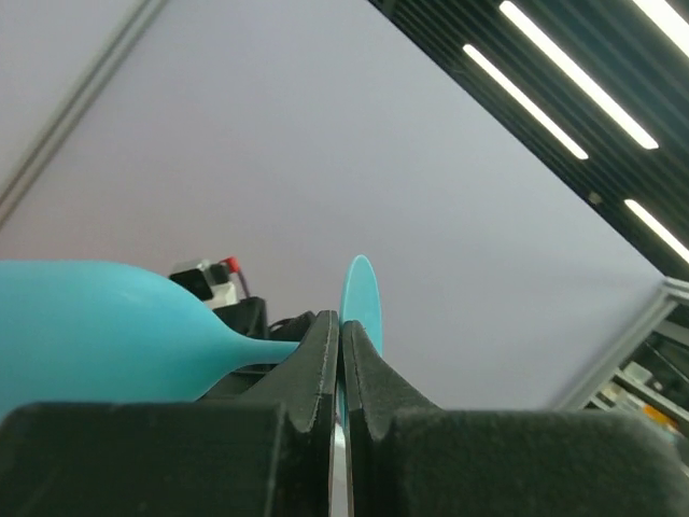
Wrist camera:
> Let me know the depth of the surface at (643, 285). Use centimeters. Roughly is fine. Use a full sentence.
The distance between the lens and the surface at (643, 285) is 86 centimeters.
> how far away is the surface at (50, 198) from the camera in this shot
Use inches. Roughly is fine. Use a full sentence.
The surface at (50, 198) has a depth from the camera of 31 inches.
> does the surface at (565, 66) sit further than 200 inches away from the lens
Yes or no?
no
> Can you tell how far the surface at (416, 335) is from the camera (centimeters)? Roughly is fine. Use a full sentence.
The camera sees the surface at (416, 335) at a depth of 86 centimeters.
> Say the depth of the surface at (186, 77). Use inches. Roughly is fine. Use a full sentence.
In this image, the depth of the surface at (186, 77) is roughly 30 inches.
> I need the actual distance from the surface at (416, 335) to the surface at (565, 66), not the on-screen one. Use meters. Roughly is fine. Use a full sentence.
Going straight from the surface at (416, 335) to the surface at (565, 66) covers 2.28 meters.
